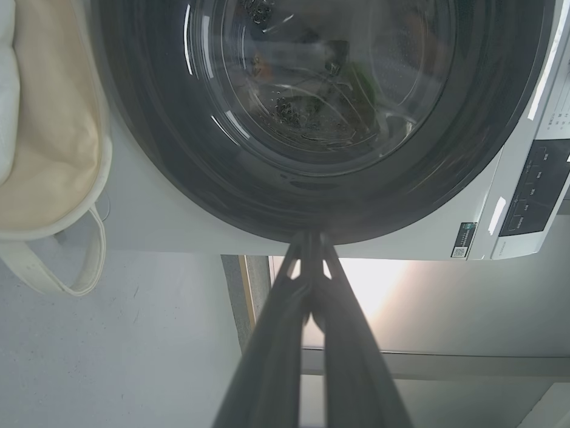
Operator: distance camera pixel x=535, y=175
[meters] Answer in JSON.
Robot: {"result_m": 0.369}
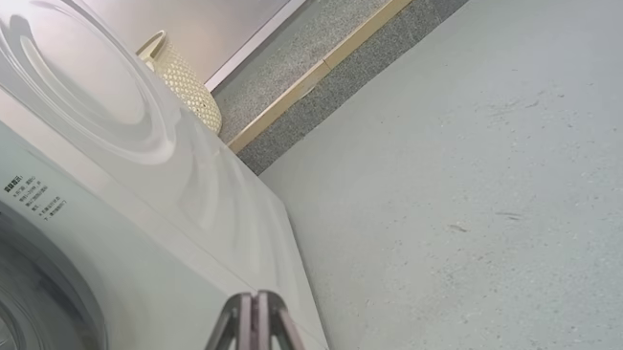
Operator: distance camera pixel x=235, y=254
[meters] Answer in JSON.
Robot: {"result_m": 0.607}
